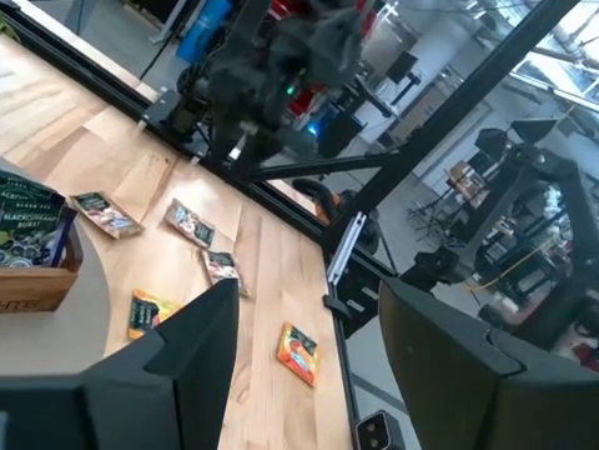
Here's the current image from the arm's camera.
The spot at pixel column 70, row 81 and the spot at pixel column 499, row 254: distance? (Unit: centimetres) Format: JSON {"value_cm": 553.0}
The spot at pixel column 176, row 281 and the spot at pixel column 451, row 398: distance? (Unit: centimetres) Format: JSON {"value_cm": 43.3}
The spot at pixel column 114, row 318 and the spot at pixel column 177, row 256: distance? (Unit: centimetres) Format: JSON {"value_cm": 13.9}
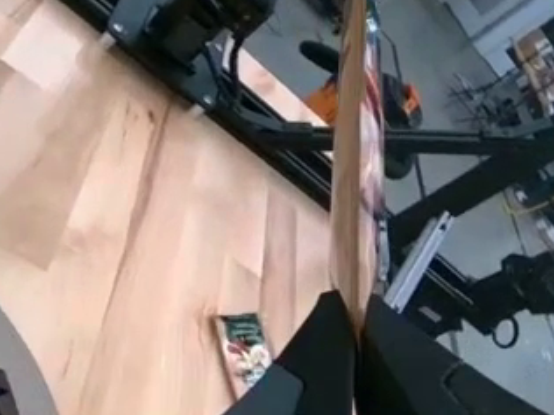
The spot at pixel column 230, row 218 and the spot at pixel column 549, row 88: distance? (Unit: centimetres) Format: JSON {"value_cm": 520.4}
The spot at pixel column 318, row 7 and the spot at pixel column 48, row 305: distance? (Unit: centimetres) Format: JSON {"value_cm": 371.3}
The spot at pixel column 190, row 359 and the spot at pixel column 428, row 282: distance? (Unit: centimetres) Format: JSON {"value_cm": 45.8}
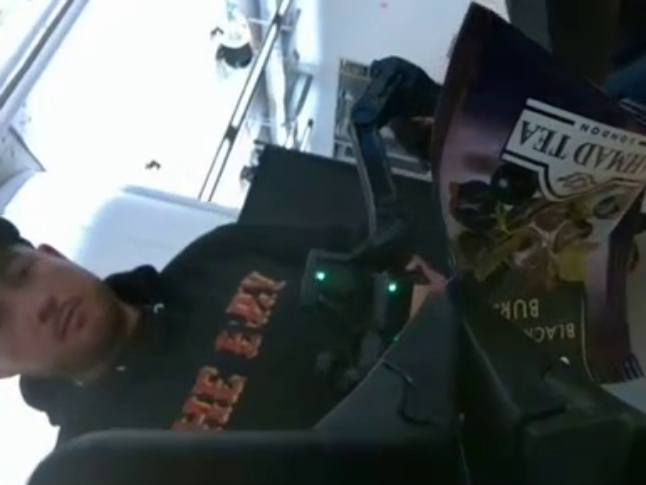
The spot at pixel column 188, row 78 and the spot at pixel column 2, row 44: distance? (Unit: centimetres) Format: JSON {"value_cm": 139.1}
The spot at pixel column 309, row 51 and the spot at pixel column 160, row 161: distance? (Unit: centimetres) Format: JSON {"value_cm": 153.5}
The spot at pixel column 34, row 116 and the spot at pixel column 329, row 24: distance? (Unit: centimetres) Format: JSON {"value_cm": 229.5}
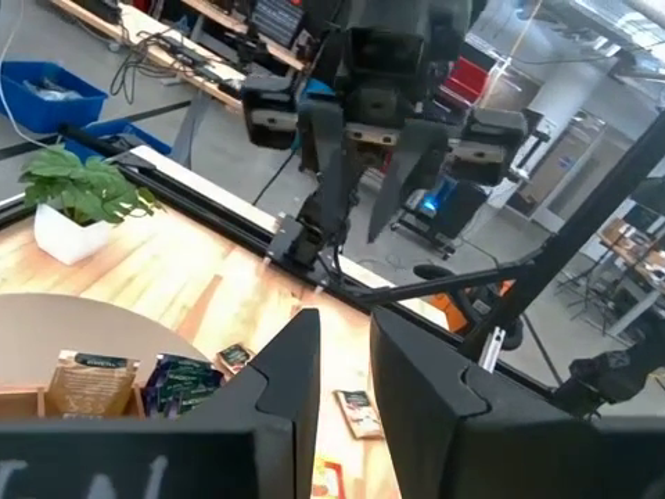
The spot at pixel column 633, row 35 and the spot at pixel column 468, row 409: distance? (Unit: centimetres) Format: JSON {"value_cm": 550.1}
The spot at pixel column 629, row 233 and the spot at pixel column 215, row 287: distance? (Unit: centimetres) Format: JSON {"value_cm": 540.1}
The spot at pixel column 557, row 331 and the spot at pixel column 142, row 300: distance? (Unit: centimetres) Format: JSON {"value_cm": 419.0}
